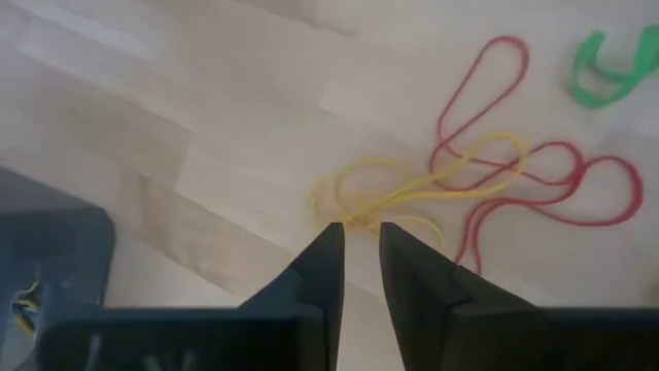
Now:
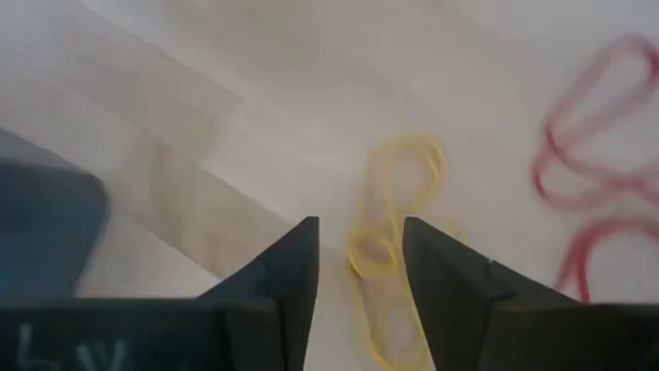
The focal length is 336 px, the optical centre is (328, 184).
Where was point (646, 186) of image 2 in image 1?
[519, 165]
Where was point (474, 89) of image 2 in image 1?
[371, 100]
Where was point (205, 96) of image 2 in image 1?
[168, 136]
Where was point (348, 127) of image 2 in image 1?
[277, 146]
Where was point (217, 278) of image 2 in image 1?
[201, 276]
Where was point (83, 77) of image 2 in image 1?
[80, 133]
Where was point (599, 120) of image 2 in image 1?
[477, 112]
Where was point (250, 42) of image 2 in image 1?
[194, 86]
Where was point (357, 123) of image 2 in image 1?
[283, 142]
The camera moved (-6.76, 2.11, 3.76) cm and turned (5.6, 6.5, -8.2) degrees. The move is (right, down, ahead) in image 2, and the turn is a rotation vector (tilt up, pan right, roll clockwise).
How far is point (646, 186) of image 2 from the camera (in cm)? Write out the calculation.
In image 1: (519, 165)
Lens distortion: small
Corrected for the turn = (519, 165) rotated by (-5.6, -6.5, 8.2) degrees = (470, 221)
Parallax in x = 470 - 646 = -176 px
Pixels from centre = 470 - 328 = 142 px
Depth = (focal length * move right - pixels from centre * move ahead) / parallax = (336 * (-6.76) - 142 * 3.76) / (-176) = (-2271.36 - 533.92) / (-176) = -2805.28 / (-176) = 15.9 cm
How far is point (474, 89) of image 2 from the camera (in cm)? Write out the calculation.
In image 1: (371, 100)
Lens distortion: small
Corrected for the turn = (371, 100) rotated by (-5.6, -6.5, 8.2) degrees = (341, 139)
Parallax in x = 341 - 474 = -133 px
Pixels from centre = 341 - 328 = 13 px
Depth = (focal length * move right - pixels from centre * move ahead) / parallax = (336 * (-6.76) - 13 * 3.76) / (-133) = (-2271.36 - 48.88) / (-133) = -2320.24 / (-133) = 17.4 cm
